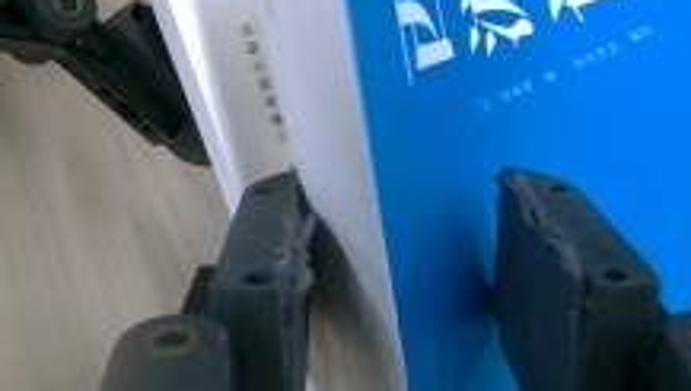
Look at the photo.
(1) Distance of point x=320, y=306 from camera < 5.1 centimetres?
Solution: No.
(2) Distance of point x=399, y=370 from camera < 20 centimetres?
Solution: Yes.
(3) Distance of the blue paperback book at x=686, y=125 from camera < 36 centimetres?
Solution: Yes.
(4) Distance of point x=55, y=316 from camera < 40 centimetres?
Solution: Yes.
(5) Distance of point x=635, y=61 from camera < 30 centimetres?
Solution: Yes.
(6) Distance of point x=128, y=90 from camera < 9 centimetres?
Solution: No.
